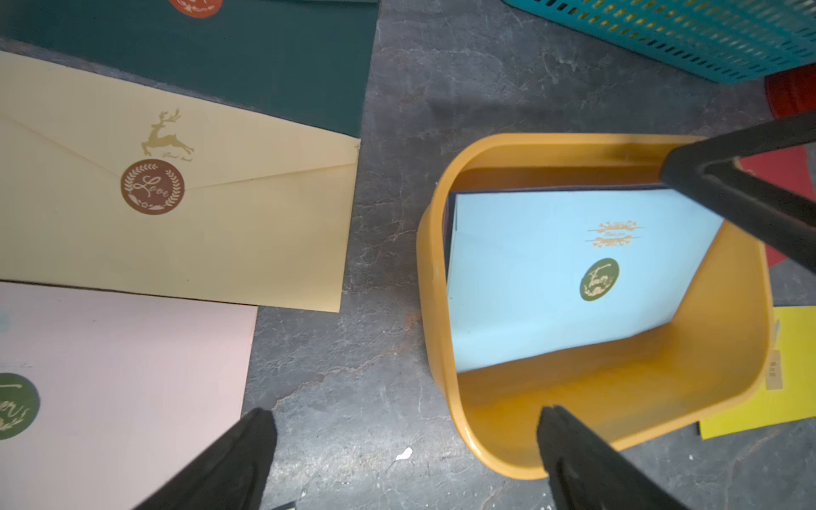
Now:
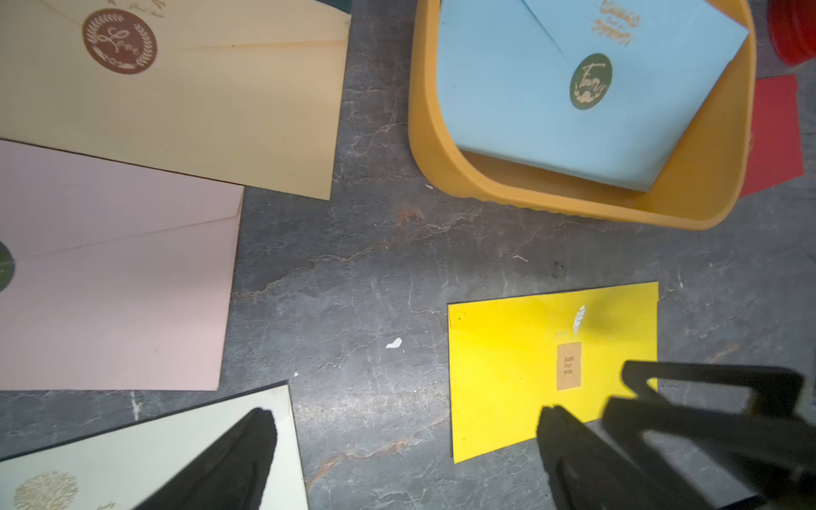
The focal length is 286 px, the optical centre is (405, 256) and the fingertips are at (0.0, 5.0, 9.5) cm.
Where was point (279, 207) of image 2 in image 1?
[290, 323]
